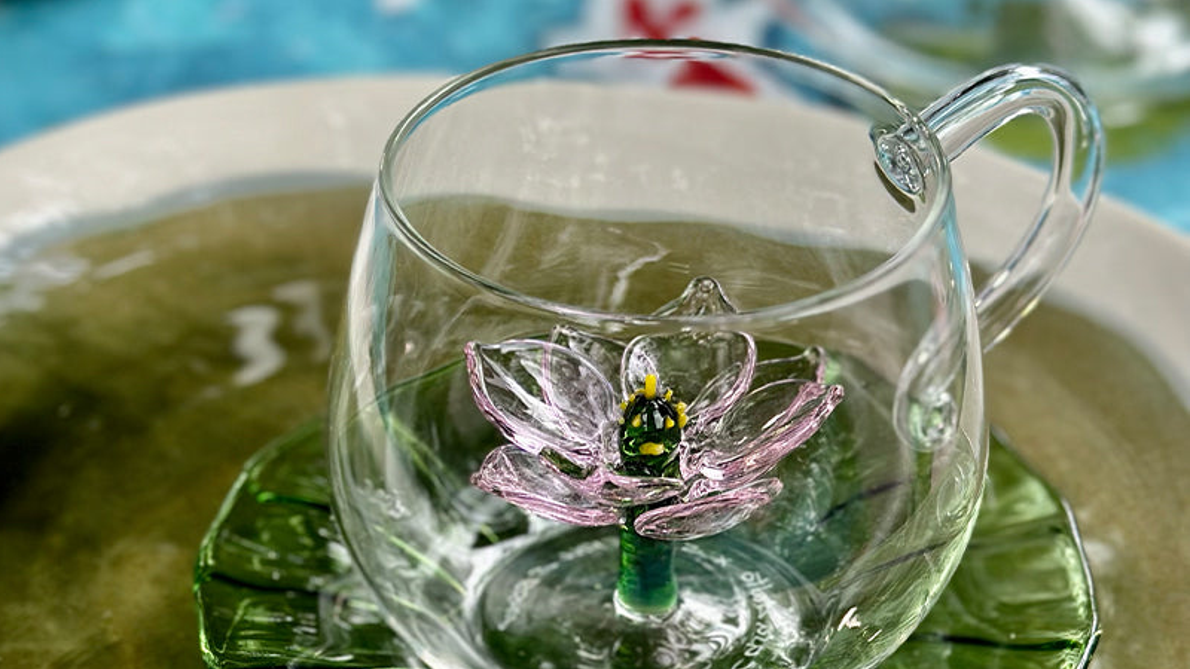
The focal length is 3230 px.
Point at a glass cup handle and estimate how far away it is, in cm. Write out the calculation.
Location: (1061, 186)
Opposite edges: (1007, 333), (1024, 67)
Size in the image = √((1024 - 1007)² + (333 - 67)²) = 267 px
Physical size ≈ 4.3 cm
Depth = focal length · physical size / size in the image = 3230 · 4.3 / 267 = 52.0 cm
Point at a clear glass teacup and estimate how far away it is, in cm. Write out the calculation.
Location: (676, 378)
Opposite edges: (420, 657), (1010, 67)
Size in the image = √((1010 - 420)² + (657 - 67)²) = 834 px
Physical size ≈ 12.9 cm
Depth = focal length · physical size / size in the image = 3230 · 12.9 / 834 = 50.0 cm
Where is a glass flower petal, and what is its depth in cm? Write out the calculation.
Location: (545, 488)
Opposite edges: (481, 463), (616, 521)
Size in the image = √((616 - 481)² + (521 - 463)²) = 147 px
Physical size ≈ 2.2 cm
Depth = focal length · physical size / size in the image = 3230 · 2.2 / 147 = 48.3 cm
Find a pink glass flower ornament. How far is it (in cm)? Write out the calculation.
Location: (646, 428)
Opposite edges: (484, 461), (833, 409)
Size in the image = √((833 - 484)² + (461 - 409)²) = 353 px
Physical size ≈ 5.4 cm
Depth = focal length · physical size / size in the image = 3230 · 5.4 / 353 = 49.4 cm
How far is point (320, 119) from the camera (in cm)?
61.2
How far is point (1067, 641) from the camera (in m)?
0.492
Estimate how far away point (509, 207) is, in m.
0.519
